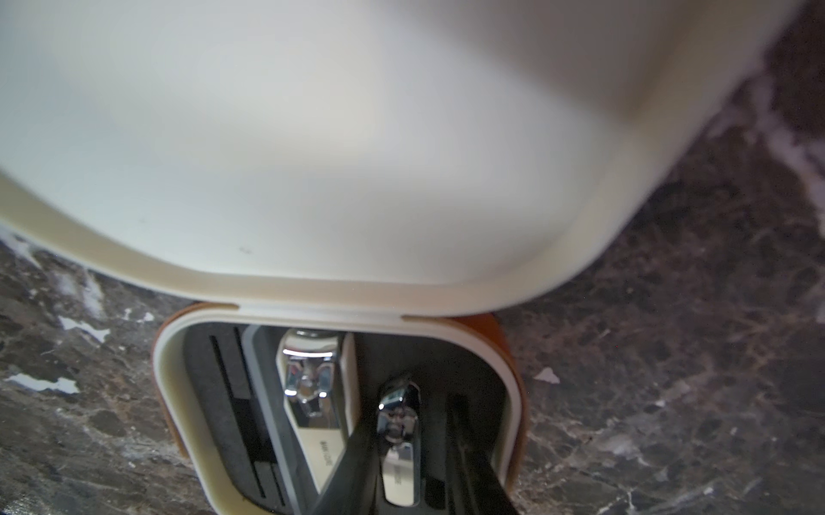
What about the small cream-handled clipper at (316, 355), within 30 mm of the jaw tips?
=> nope
